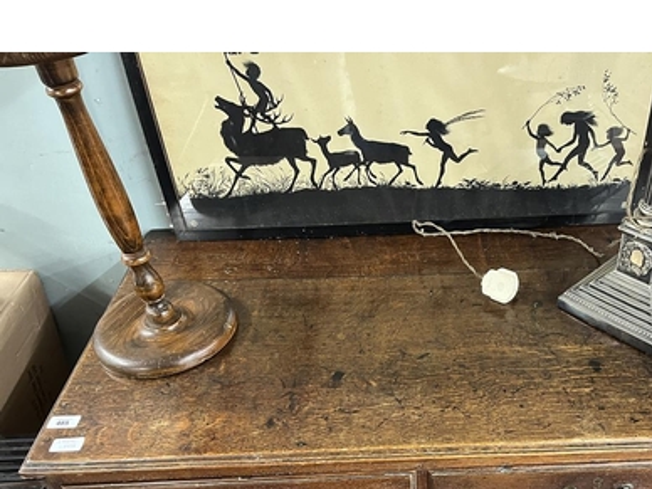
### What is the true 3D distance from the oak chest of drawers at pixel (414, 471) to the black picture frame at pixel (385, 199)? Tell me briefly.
roughly 42 centimetres

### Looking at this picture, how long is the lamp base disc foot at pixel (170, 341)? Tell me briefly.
Somewhere around 18 centimetres.

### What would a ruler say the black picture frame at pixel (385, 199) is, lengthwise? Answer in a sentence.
It comes to about 67 centimetres.

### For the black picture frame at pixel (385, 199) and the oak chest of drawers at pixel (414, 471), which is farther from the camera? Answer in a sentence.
The black picture frame is further.

